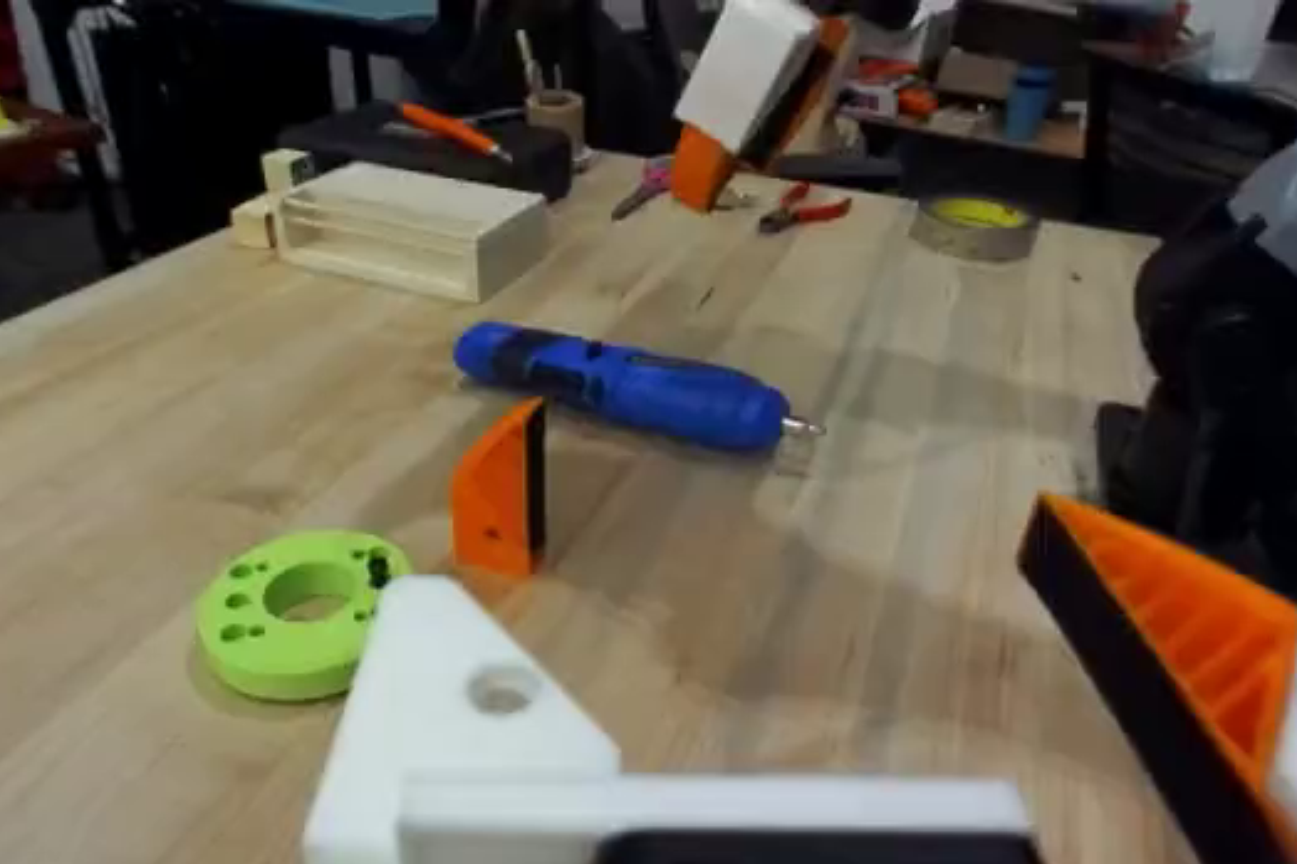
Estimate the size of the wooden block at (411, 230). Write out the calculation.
True size: about 21.0 cm
Edge pixels: (277, 205), (540, 255)
Apparent size = sqrt((540 - 277)^2 + (255 - 205)^2) = 268 px
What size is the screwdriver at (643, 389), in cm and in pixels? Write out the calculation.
True size: about 22.3 cm
Edge pixels: (459, 343), (819, 433)
Apparent size = sqrt((819 - 459)^2 + (433 - 343)^2) = 371 px
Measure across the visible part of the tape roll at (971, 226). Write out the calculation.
True size: about 10.5 cm
Edge pixels: (914, 218), (1036, 238)
Apparent size = sqrt((1036 - 914)^2 + (238 - 218)^2) = 124 px
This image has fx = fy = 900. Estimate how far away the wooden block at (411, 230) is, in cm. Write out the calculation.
Depth = focal length * true size / apparent size = 900 * 21.0 / 268 = 70.5 cm
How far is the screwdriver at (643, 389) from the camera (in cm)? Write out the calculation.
Depth = focal length * true size / apparent size = 900 * 22.3 / 371 = 54.1 cm
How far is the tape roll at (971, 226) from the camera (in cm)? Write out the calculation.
Depth = focal length * true size / apparent size = 900 * 10.5 / 124 = 76.2 cm
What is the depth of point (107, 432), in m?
0.511
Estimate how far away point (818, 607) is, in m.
0.412
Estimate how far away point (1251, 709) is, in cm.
16.9
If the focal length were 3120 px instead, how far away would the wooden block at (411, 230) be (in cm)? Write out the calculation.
Depth = focal length * true size / apparent size = 3120 * 21.0 / 268 = 244.5 cm
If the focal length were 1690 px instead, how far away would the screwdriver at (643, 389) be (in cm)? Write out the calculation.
Depth = focal length * true size / apparent size = 1690 * 22.3 / 371 = 101.6 cm
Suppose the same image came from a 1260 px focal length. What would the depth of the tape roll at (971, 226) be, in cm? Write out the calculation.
Depth = focal length * true size / apparent size = 1260 * 10.5 / 124 = 106.7 cm
